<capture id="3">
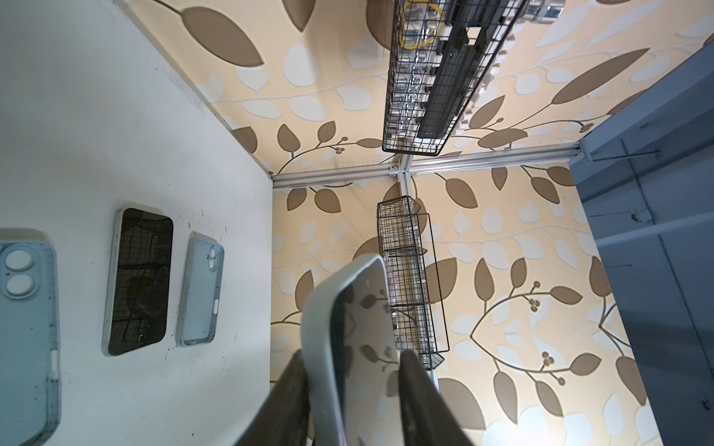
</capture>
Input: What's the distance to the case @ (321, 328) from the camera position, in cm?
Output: It's about 8.0 cm away.
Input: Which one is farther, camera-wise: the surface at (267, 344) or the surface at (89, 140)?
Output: The surface at (267, 344), I'd say.
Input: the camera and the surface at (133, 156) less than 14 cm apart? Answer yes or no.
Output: No
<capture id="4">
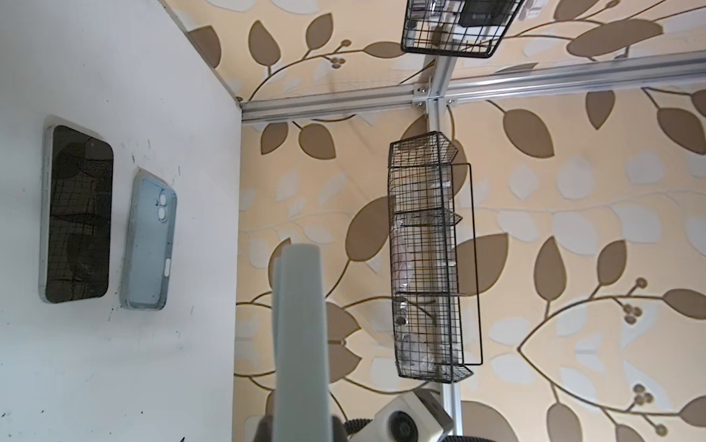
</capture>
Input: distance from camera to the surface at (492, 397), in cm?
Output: 67.4 cm, roughly.
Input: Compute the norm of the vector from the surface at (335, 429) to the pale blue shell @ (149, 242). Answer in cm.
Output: Just about 41.0 cm.
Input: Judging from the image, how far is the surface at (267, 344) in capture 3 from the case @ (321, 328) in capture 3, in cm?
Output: Close to 63.5 cm.
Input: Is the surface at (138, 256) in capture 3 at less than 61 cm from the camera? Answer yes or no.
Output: Yes
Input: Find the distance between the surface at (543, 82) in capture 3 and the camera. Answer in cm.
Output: Around 52.3 cm.
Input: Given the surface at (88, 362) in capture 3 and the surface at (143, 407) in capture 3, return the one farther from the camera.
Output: I'd go with the surface at (143, 407) in capture 3.
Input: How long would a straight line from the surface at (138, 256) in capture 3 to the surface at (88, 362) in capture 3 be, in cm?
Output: I get 10.1 cm.
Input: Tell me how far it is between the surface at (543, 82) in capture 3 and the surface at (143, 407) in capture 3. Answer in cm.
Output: Roughly 83.0 cm.
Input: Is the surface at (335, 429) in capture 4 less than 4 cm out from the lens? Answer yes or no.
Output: No
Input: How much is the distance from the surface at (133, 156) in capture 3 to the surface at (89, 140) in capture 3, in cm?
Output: Best guess: 4.7 cm.
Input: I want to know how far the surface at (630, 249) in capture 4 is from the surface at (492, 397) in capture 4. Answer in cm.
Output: I'd say 35.3 cm.
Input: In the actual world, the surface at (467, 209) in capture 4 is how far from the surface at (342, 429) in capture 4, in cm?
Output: roughly 69.3 cm
